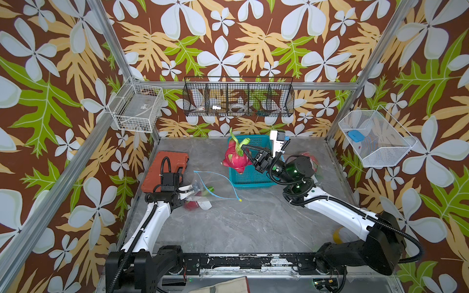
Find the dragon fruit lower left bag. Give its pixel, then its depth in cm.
(192, 205), 82.5 cm
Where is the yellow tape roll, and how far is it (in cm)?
(337, 238), 78.5 cm
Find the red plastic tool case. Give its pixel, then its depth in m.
(177, 161), 1.035 m
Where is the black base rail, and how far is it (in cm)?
(196, 263), 75.6 cm
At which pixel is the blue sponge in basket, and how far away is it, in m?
(355, 134), 0.875 m
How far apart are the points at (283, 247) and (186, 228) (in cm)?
45.8
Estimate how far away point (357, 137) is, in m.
0.868
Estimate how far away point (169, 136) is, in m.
1.267
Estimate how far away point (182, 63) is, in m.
0.875
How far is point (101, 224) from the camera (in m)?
0.736
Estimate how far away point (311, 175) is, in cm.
52.5
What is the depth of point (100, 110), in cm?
73.2
